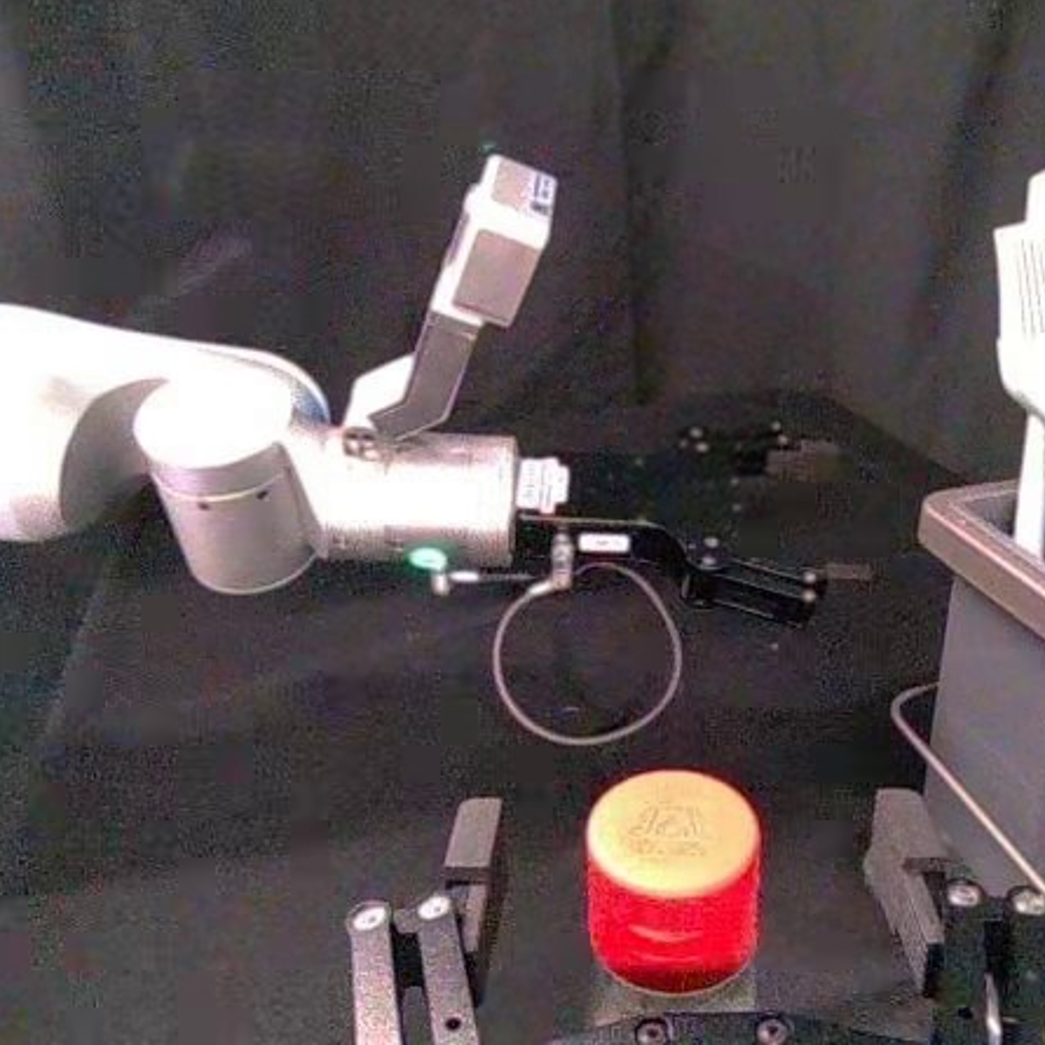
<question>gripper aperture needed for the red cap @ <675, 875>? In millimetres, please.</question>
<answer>29</answer>
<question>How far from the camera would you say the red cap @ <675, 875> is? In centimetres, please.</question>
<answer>14.4</answer>
